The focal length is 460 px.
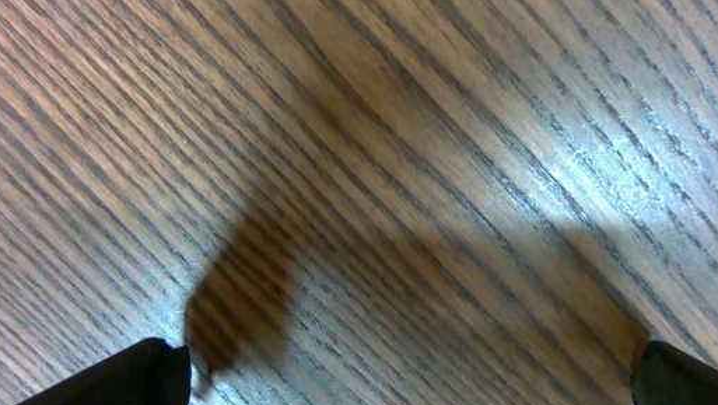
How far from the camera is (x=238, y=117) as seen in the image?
3.58 inches

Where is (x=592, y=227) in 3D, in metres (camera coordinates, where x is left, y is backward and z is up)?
(-0.046, -0.086, -0.005)

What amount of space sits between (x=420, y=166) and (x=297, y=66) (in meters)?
0.03

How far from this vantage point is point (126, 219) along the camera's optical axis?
99mm

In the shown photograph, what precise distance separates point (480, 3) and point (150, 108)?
0.218ft

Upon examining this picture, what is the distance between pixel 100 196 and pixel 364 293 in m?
0.06

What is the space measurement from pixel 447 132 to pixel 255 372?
0.218 feet

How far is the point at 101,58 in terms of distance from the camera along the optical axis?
93 millimetres

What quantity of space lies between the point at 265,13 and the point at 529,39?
4.9 centimetres

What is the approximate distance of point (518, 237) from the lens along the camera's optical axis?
3.48 inches

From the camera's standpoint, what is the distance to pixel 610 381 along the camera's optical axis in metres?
0.09

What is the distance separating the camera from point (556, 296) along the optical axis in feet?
0.30

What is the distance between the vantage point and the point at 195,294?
0.328 feet

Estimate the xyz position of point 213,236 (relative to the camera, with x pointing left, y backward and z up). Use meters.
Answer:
(0.030, -0.097, -0.007)

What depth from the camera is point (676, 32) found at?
7.7 cm

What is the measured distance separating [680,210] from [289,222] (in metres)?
0.08

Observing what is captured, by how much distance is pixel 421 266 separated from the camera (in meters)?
0.09

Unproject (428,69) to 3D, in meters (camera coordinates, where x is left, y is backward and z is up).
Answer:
(-0.013, -0.084, 0.025)
